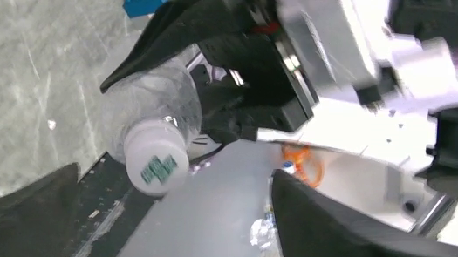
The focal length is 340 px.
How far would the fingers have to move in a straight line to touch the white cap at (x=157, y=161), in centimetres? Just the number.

1.2

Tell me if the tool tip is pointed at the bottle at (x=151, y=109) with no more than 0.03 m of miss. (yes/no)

yes

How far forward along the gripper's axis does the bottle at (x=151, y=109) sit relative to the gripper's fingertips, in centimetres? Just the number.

4.5

